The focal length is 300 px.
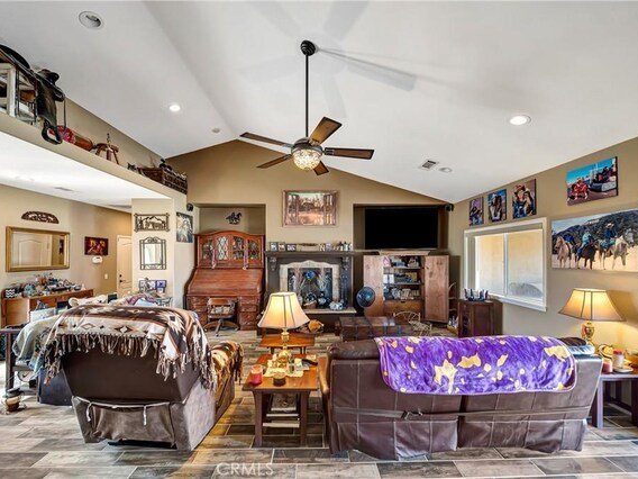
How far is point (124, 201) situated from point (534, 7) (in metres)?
6.53

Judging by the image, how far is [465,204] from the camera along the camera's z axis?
624cm

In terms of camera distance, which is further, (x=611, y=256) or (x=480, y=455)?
(x=611, y=256)

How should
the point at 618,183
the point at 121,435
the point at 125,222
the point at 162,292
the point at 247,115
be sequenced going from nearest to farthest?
1. the point at 121,435
2. the point at 618,183
3. the point at 247,115
4. the point at 162,292
5. the point at 125,222

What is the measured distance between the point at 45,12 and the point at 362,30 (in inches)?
108

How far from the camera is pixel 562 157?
3.63 m

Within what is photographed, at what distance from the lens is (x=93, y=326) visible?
2043 mm

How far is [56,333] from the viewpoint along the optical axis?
6.77 feet

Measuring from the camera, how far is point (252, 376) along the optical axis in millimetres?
2440

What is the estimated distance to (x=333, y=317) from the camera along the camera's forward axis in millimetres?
6302

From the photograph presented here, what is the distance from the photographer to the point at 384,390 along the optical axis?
2.13 m

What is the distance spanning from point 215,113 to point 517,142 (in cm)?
438

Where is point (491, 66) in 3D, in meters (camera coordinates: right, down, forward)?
(1.44, -1.44, 2.50)

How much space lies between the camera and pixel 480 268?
5906mm

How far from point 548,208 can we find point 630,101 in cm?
175

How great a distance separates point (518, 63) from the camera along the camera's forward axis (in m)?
2.40

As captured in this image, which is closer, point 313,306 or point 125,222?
point 313,306

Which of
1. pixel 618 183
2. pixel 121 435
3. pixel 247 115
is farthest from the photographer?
pixel 247 115

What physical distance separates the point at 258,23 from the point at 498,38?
197 cm

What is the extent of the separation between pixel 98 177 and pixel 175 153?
2.41 meters

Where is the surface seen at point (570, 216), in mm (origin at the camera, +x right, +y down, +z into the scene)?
(3063, -281, 3641)

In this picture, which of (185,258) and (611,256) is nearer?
(611,256)

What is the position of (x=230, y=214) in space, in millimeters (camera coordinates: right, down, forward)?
(-2137, -613, 7333)
